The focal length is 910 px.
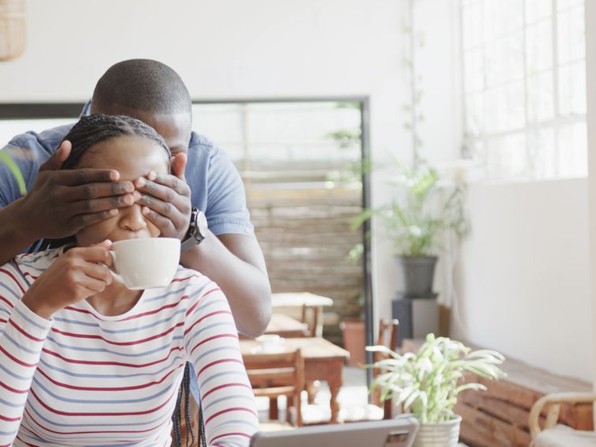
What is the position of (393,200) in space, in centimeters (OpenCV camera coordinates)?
(63, -15, 606)

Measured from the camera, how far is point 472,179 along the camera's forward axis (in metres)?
5.56

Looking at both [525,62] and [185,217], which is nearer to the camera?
[185,217]

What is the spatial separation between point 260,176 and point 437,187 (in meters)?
2.89

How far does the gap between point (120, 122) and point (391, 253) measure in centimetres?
505

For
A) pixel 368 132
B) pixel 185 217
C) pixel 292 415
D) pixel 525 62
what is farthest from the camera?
pixel 368 132

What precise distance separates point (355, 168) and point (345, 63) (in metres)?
0.69

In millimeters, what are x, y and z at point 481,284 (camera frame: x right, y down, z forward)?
(1110, 367, 5556)

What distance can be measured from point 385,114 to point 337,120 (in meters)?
2.61

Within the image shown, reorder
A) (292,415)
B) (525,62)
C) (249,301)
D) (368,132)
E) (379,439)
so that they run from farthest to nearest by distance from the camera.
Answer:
(368,132), (525,62), (292,415), (249,301), (379,439)

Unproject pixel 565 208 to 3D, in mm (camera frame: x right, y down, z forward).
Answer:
(1306, -75, 4504)

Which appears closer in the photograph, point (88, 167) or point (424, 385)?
point (88, 167)

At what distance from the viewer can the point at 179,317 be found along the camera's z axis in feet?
3.62

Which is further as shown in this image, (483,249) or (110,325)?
(483,249)

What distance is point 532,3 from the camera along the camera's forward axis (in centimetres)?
498

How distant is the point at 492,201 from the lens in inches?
210

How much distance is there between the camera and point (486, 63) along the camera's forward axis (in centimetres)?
565

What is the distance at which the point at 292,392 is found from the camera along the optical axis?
157 inches

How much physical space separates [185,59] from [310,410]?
2526mm

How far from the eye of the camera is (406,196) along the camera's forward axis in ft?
19.9

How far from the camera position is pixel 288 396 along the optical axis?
419 cm

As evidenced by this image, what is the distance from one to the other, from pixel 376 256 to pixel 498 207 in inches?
43.4

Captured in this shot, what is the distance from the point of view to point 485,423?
178 inches
